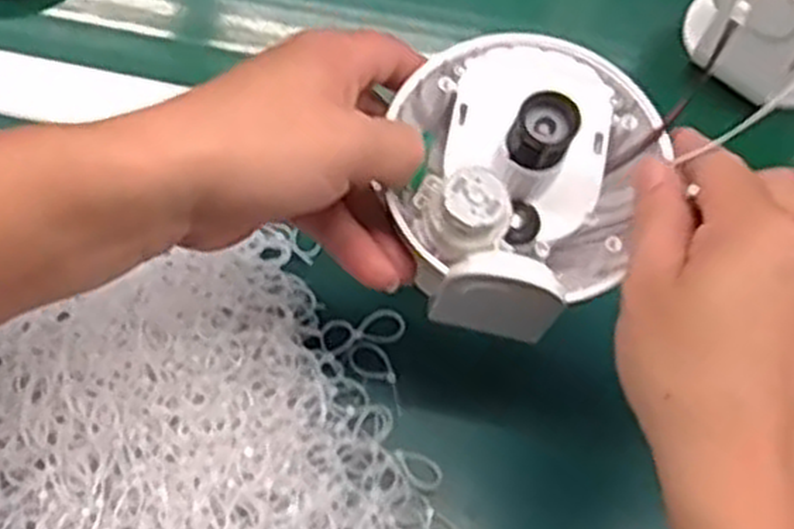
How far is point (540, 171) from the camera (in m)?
0.35
